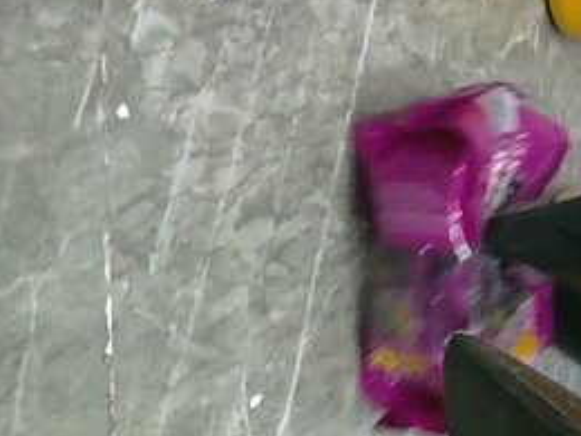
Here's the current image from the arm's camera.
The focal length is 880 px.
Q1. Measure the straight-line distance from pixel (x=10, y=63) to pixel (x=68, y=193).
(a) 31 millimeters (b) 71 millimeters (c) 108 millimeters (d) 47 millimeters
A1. d

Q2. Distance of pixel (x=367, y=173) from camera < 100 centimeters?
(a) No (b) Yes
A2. b

